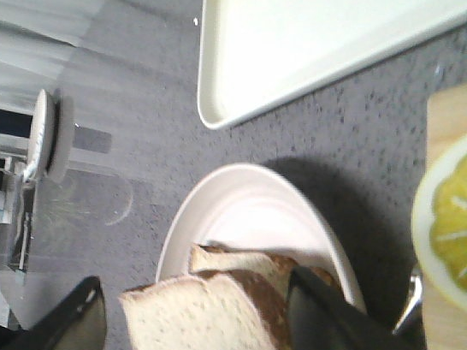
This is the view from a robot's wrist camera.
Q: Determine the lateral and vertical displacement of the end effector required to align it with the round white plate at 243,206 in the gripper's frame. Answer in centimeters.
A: Right by 2.8 cm, down by 3.0 cm.
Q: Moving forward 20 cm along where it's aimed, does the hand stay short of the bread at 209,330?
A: No.
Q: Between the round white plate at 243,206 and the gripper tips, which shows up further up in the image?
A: The round white plate at 243,206.
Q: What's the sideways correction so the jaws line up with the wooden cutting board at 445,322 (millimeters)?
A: Right by 80 mm.
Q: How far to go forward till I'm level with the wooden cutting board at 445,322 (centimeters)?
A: About 1.8 cm.
